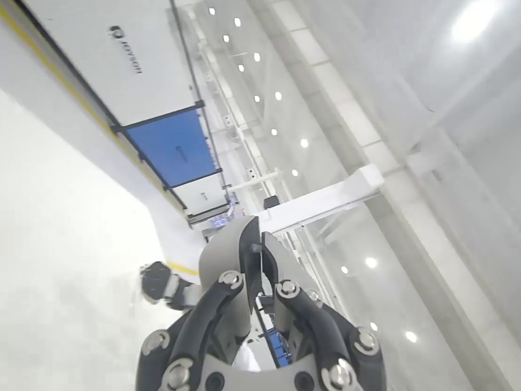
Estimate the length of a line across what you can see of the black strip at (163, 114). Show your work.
Actual size ≈ 73.6 cm
Endpoints: (121, 127), (203, 102)
Size in pixels = √((203 − 121)² + (127 − 102)²) = 86 px
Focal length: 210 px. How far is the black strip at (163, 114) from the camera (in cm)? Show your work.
Distance from the camera = focal length × actual size / size in pixels = 210 × 73.6 / 86 = 179.7 cm
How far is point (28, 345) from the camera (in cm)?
23.1
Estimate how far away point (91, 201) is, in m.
0.431
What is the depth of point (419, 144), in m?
2.876
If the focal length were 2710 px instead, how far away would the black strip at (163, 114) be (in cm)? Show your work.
Distance from the camera = focal length × actual size / size in pixels = 2710 × 73.6 / 86 = 2319.3 cm
